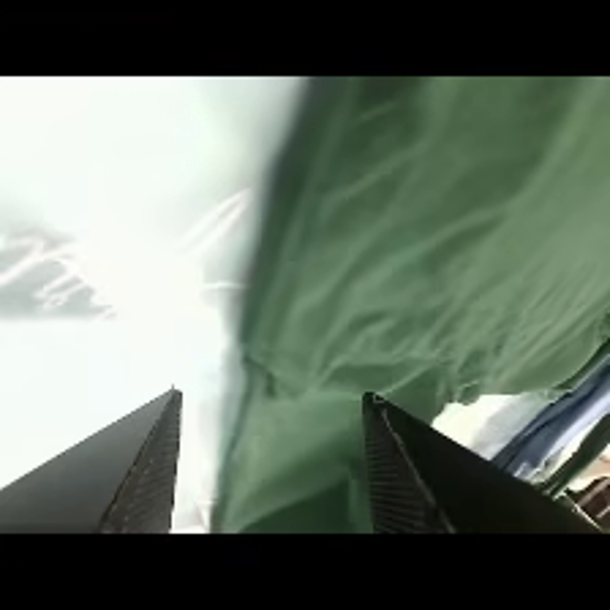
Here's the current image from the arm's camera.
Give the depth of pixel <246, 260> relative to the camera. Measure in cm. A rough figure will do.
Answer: Around 19 cm
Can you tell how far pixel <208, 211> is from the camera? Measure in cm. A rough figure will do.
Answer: Around 16 cm
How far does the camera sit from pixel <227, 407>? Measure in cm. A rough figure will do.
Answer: Around 24 cm
